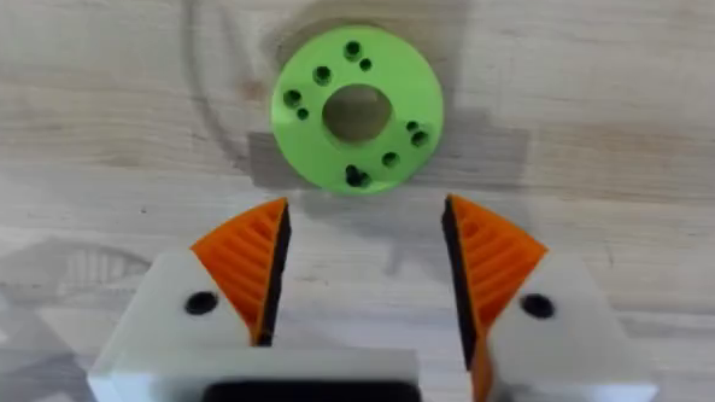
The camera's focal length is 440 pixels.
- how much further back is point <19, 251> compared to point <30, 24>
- ~0.063 m
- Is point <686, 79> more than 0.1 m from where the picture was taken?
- yep
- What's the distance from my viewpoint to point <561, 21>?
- ~0.226 m
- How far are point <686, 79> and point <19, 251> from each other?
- ~0.414 m
